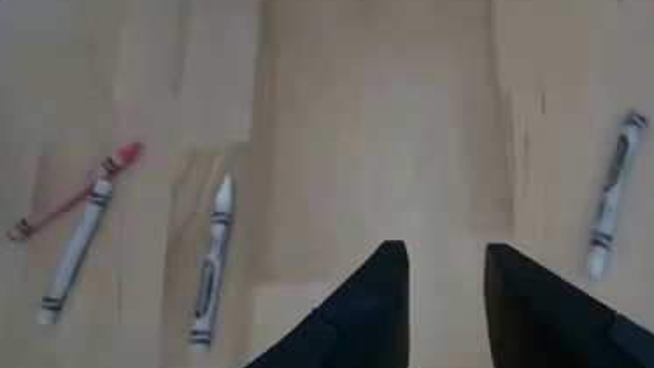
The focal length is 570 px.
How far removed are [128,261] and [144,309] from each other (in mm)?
29

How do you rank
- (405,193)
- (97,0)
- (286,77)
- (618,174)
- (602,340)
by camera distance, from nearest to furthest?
(602,340) < (618,174) < (405,193) < (286,77) < (97,0)

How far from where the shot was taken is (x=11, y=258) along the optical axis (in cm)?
35.4

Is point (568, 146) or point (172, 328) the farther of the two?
point (172, 328)

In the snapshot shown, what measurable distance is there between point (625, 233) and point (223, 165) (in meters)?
0.21

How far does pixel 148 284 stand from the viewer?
321 mm

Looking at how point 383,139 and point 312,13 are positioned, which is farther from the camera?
point 312,13

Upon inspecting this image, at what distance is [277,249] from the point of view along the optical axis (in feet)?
1.00

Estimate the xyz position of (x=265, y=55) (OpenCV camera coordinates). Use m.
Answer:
(-0.035, -0.075, 0.339)

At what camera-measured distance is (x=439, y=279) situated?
27.3cm

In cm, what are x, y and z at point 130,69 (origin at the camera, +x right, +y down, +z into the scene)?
(-12.0, -7.1, 36.7)

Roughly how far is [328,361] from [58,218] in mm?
327

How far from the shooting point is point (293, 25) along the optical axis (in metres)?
0.34

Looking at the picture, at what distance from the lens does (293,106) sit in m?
0.32

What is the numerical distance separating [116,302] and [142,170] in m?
0.07

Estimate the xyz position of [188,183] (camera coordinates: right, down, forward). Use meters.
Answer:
(-0.076, -0.001, 0.332)

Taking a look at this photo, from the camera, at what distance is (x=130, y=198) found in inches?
13.40

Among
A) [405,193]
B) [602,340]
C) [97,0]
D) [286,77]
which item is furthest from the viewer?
[97,0]

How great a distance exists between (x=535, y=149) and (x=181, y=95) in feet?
0.68

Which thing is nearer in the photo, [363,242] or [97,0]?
[363,242]

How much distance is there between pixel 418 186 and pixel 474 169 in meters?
0.03

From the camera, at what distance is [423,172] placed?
29.0 centimetres

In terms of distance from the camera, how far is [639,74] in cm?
26.8
